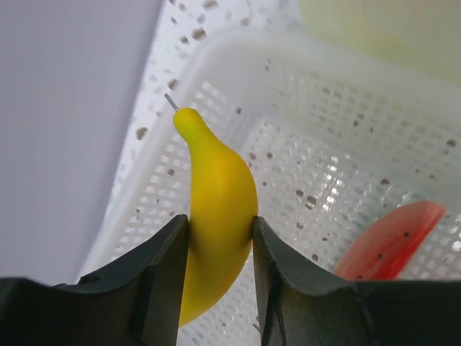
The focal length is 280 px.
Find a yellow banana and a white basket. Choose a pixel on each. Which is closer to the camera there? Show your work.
Yellow banana: pixel (216, 165), depth ≈ 13.0 cm
White basket: pixel (346, 86), depth ≈ 19.4 cm
Depths: 13.0 < 19.4
Closer to the camera: yellow banana
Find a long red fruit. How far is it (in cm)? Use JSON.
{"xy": [392, 241], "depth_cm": 21.7}
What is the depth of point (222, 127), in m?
0.291
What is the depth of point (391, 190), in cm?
25.9
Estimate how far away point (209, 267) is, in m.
0.133
